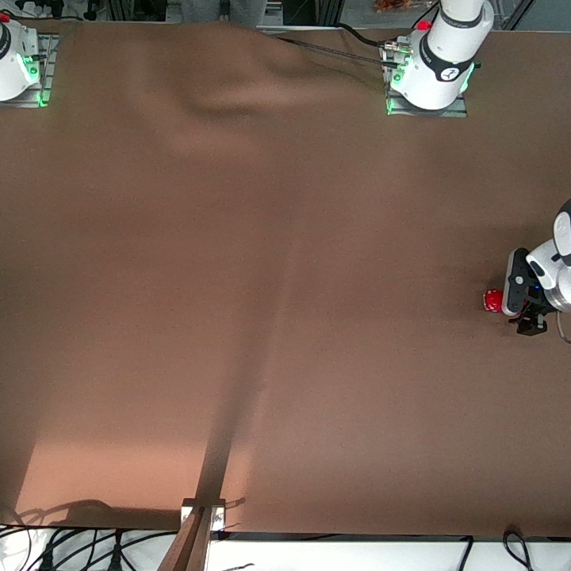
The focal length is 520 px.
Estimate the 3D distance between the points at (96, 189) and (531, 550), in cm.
112.8
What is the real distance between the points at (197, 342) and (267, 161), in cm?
45.4
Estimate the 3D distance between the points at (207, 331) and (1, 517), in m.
0.521
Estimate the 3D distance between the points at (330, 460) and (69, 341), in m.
0.571
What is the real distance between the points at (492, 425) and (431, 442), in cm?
13.1
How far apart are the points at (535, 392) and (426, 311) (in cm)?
26.0
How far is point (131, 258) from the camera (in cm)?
112.4
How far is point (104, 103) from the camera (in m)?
1.256
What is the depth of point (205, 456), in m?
0.995
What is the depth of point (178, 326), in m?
1.077
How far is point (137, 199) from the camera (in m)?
1.174
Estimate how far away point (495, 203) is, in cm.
116.6
